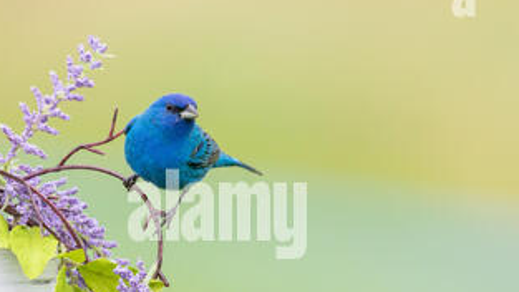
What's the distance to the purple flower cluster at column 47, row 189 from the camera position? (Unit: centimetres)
approximately 93.8 cm
